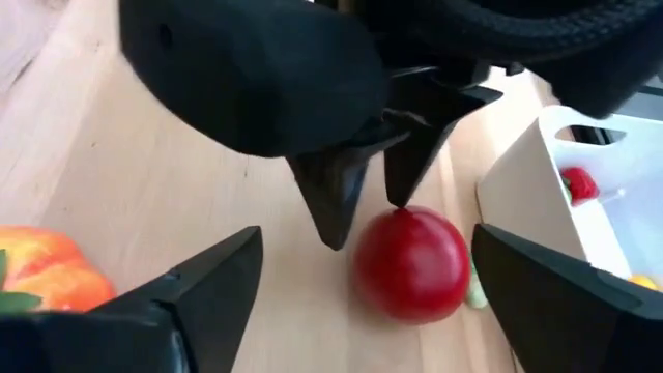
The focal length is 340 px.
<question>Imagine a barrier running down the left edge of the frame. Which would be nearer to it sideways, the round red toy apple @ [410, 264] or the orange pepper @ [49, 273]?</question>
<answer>The orange pepper.</answer>
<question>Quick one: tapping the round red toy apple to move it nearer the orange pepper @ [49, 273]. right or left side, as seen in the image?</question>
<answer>Right.</answer>
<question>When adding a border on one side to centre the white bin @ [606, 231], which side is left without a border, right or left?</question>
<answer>Left.</answer>
